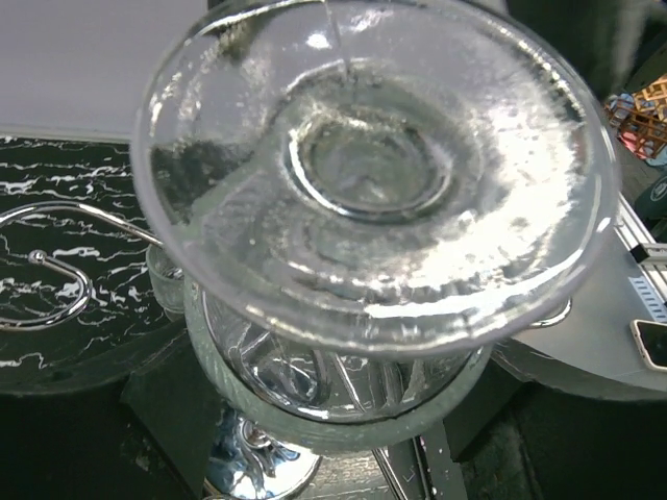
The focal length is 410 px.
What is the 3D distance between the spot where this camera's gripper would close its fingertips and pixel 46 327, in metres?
0.445

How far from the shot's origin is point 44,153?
585 millimetres

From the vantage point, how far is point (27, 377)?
0.420 metres

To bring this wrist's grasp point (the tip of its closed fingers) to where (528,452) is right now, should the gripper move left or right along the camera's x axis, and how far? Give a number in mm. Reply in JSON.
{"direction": "right", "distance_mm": 37}

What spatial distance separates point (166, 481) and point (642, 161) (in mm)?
3301

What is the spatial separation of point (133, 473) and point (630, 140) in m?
3.416

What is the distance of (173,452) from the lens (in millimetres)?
93

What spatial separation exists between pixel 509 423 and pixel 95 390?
0.251 ft

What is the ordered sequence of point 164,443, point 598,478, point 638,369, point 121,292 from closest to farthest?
point 598,478 < point 164,443 < point 121,292 < point 638,369

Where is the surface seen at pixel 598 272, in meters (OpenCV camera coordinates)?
(0.460, 0.033, 0.702)

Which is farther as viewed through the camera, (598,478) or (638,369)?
(638,369)

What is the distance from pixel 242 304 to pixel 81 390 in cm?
3.1

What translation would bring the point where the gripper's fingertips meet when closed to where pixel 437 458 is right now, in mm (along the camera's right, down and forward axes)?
(119, 216, 313)

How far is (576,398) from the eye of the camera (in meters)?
0.059

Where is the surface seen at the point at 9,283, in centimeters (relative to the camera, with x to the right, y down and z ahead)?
(-38.0, 3.5, 47.0)

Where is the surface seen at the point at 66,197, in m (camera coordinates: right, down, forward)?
(-0.370, -0.078, 0.553)

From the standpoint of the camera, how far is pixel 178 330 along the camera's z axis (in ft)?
0.348

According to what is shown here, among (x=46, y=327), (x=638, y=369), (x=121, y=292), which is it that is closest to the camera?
(x=46, y=327)

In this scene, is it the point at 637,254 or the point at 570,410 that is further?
the point at 637,254

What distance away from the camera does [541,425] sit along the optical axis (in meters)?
0.069

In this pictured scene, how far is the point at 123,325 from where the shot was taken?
47.2 centimetres

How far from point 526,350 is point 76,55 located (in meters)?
0.724

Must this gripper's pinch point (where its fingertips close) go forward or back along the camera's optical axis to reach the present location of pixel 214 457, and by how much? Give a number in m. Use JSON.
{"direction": "forward", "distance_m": 0.253}

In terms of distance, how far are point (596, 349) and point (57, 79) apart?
3.003 feet

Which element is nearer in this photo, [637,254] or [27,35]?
[27,35]

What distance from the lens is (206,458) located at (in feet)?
0.389

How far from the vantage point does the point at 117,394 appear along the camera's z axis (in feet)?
0.227
